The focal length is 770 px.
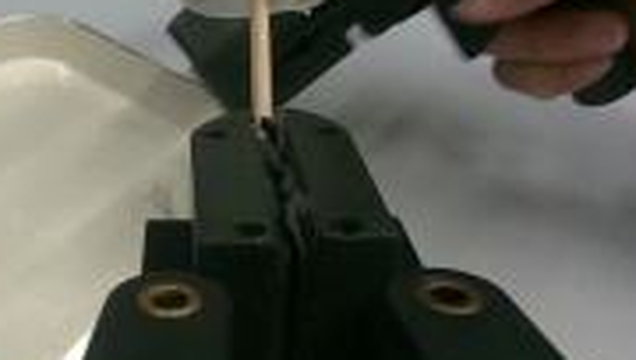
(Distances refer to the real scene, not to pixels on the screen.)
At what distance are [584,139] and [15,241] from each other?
0.246 metres

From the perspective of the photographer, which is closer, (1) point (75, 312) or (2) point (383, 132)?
(1) point (75, 312)

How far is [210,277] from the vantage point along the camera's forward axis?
79 millimetres

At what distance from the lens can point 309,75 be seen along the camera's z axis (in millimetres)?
219

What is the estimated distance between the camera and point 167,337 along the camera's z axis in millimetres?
67

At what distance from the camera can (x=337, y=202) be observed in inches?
3.38

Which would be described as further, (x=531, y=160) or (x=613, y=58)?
(x=531, y=160)

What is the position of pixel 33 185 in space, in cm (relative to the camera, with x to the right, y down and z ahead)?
(-10.2, 0.2, 26.4)

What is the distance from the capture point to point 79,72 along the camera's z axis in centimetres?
31.5

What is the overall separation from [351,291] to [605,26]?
0.646 ft

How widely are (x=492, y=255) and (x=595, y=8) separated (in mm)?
92

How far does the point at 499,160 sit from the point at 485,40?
0.314ft

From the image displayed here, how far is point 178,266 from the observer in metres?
0.088

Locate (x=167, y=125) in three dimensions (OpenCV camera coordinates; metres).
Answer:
(-0.061, -0.022, 0.302)

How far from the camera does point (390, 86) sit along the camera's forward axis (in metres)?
0.358

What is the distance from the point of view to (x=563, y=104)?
37.6 centimetres
